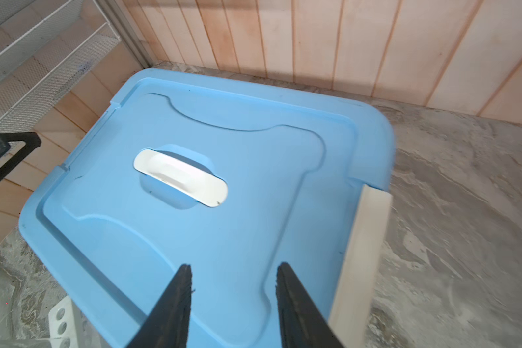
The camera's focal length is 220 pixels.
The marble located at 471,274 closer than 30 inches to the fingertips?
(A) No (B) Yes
B
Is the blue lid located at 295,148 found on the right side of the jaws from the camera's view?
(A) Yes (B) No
A
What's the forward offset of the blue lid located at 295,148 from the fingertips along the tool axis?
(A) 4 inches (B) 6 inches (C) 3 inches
A
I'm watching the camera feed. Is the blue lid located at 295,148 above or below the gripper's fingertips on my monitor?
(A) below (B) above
B
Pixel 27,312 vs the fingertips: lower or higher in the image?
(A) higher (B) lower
B
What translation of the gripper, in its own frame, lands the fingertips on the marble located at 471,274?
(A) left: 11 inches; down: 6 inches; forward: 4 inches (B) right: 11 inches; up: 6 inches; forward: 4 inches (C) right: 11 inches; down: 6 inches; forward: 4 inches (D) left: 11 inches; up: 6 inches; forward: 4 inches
C
